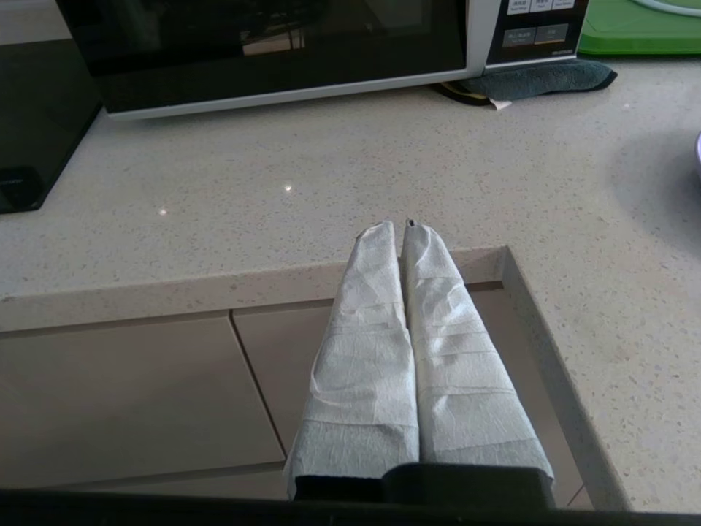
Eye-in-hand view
Q: depth from camera for the spot at 333,183
(Unit: millimeters)
A: About 411 mm.
Q: How far into the scene is the spot at 47,437, counting from the camera? (Unit: millimeters)
A: About 456 mm.
Q: depth of the spot at 668,486
(Unit: millimeters)
A: About 224 mm.
Q: Please report the distance between the lens and the spot at 579,196. (Unit: millimeters)
A: About 366 mm.
